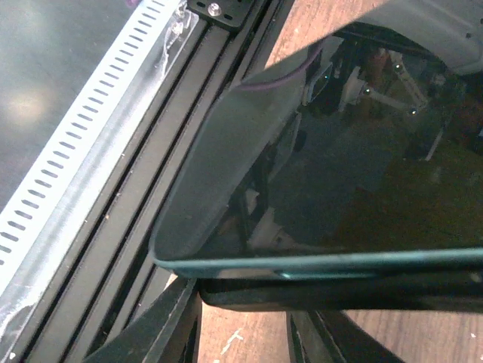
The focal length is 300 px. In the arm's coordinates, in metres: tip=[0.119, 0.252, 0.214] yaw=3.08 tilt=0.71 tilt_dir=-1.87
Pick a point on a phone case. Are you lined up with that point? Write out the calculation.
Phone case: at (339, 293)
Going straight down, the gripper lands at: (244, 288)
Gap right in the picture ~ 0.010 m
Gap up in the picture ~ 0.003 m
Picture right, in the arm's axes = (cos(yaw), sin(yaw)) = (cos(3.08), sin(3.08)) = (-0.998, 0.062)
Picture up, in the arm's axes = (-sin(yaw), cos(yaw)) = (-0.062, -0.998)
Move = gap right * picture right + gap up * picture up = 0.010 * (-0.998, 0.062) + 0.003 * (-0.062, -0.998) = (-0.010, -0.002) m
Goal = tip + move = (0.119, 0.252) + (-0.010, -0.002) = (0.109, 0.250) m
Length of the move = sqrt((-0.010)**2 + (-0.002)**2) = 0.010 m
Lined up (within 0.02 m)? 0.010 < 0.02, so yes
